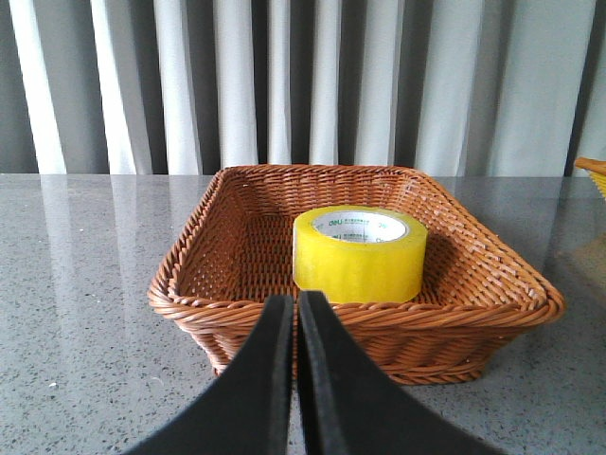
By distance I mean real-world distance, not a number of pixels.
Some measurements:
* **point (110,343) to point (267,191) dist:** 27.0 cm.
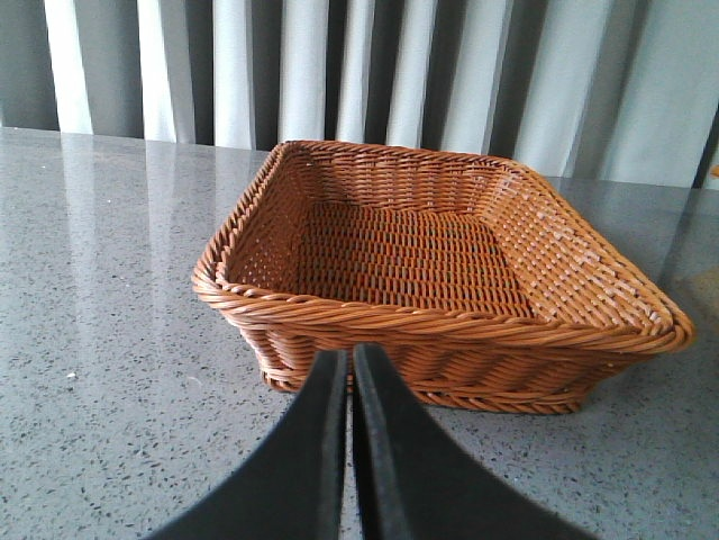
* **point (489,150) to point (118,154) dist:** 50.6 cm.
